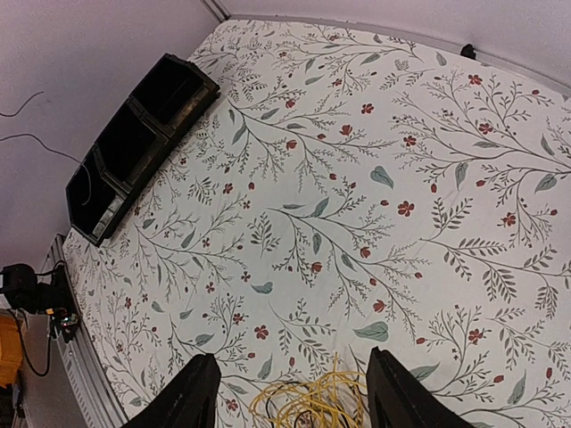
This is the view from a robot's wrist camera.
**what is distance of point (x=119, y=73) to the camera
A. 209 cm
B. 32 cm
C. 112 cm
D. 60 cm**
D

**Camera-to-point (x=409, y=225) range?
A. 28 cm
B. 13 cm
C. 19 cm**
A

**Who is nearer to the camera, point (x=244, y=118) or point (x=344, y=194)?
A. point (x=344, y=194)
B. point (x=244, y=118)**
A

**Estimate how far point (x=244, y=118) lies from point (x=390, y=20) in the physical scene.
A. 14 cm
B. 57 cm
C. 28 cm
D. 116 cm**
C

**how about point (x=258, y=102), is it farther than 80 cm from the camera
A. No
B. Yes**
A

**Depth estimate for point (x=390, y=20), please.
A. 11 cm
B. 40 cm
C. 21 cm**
B

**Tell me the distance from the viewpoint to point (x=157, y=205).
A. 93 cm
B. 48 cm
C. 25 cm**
B

